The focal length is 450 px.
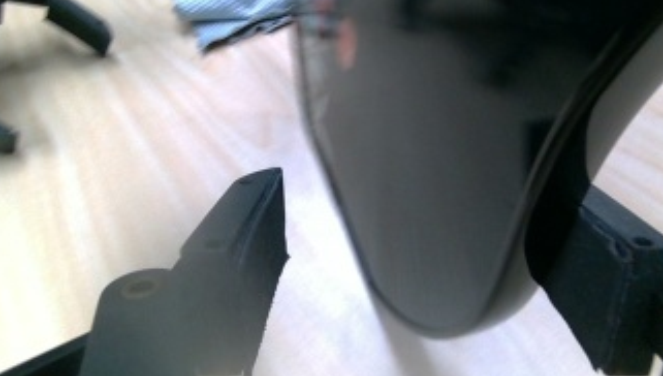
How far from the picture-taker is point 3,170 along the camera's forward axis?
245mm

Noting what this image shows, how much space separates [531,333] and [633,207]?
0.076 meters

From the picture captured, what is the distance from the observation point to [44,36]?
32.4cm

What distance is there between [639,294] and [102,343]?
7.7 cm

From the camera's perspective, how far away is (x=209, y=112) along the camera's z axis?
0.831ft

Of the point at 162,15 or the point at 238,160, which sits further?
the point at 162,15

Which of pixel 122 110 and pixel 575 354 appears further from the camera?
pixel 122 110

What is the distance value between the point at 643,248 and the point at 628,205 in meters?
0.144

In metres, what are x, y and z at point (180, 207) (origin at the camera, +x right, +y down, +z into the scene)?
(-0.070, 0.009, 0.215)

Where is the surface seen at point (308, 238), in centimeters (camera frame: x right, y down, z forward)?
(-0.9, 2.2, 19.5)

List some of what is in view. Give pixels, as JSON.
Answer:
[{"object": "black lacquer tray", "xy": [445, 133]}]

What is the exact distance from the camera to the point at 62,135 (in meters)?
0.257

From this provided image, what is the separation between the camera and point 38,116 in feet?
0.884

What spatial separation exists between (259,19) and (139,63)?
0.265ft

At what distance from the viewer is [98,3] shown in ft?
1.133

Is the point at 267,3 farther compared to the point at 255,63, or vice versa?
the point at 267,3

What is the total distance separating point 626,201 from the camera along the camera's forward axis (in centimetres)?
18.5

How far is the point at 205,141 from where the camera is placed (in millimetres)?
239
